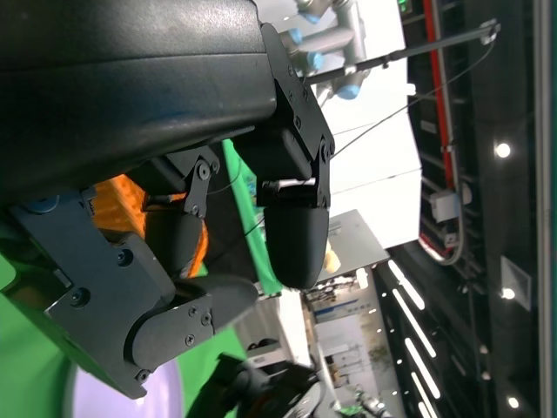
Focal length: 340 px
How far apart are point [290, 245] and point [80, 227] in real space, point to point? Approx. 70 mm.
So how far away from us is point [80, 227] in this picture? Approx. 70 mm.
Need to know if point [175, 318] is further from the camera than point [464, 388]. Nope.
I need to know if point [294, 185] is closer than 300 mm to the camera. Yep.
Given point [369, 313] and point [86, 142], return the one closer to the camera. Point [86, 142].
how far away is point [290, 245] from the camera in this shot Approx. 124 mm.
Distance of point [369, 313] relative to point [294, 185]? Approx. 5756 mm.
